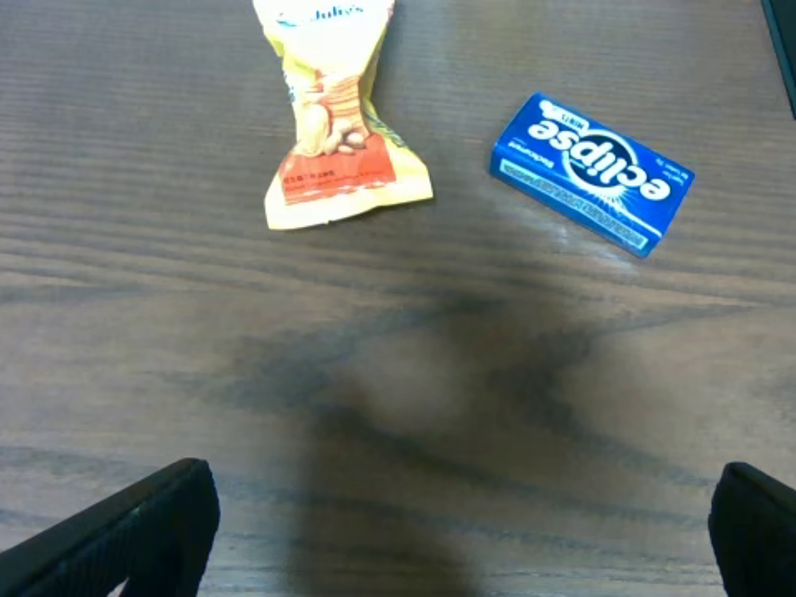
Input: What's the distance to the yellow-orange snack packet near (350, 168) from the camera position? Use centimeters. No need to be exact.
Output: Roughly 21 cm from the viewpoint.
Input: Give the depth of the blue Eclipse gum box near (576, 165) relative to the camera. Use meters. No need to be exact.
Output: The depth is 0.22 m.
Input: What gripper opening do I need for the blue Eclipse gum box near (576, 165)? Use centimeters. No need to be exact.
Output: 4 cm or so.
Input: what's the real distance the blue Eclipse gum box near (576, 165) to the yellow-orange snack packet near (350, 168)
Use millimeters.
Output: Close to 89 mm.
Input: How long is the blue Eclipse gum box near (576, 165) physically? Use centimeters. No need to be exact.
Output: Looks like 8 cm.
